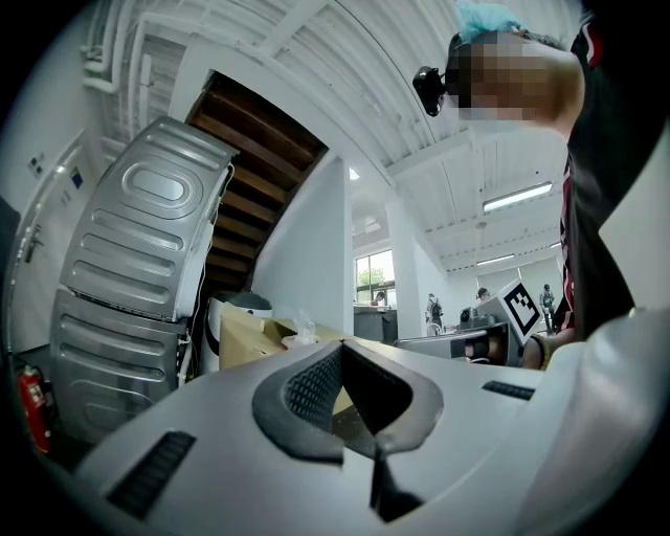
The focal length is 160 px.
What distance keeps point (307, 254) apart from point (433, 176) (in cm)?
190.6

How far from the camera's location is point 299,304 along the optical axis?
4.057 feet

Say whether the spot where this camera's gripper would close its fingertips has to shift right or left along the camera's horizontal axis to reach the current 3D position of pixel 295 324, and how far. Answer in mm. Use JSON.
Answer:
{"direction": "left", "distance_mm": 168}

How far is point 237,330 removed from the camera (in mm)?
532

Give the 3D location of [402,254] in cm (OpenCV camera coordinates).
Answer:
(72.2, -12.4, 164.4)

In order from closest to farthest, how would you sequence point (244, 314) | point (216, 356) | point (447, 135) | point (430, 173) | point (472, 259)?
point (244, 314) → point (216, 356) → point (447, 135) → point (430, 173) → point (472, 259)

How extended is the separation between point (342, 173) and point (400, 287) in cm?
126.2

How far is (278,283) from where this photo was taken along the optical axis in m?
1.569

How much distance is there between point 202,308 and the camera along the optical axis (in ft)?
4.049

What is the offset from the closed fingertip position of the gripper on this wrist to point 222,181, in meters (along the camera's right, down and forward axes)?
(-0.553, -0.460, 0.498)

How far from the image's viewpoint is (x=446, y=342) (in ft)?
0.444

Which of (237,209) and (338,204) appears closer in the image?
(338,204)

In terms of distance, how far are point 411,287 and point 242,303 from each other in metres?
1.547

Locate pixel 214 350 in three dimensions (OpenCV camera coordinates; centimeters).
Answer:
(-86.1, 59.3, 87.4)

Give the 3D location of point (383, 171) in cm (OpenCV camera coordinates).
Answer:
(50.7, -101.9, 150.5)

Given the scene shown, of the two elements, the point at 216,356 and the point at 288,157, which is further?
the point at 288,157

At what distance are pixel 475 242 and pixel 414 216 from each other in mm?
2451

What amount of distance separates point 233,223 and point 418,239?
9.567ft

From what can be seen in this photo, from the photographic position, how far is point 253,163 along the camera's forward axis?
1235 mm

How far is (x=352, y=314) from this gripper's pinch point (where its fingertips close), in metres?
0.914

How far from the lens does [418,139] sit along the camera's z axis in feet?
4.238

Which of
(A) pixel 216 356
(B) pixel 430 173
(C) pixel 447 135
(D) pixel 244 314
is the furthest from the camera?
(B) pixel 430 173

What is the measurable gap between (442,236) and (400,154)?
2.033 metres

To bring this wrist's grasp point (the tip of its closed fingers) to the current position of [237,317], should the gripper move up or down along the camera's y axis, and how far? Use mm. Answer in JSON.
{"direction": "down", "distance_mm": 215}

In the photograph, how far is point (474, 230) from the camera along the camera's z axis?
7.931ft

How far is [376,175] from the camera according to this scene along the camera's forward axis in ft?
5.011

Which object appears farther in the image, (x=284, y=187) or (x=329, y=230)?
(x=284, y=187)
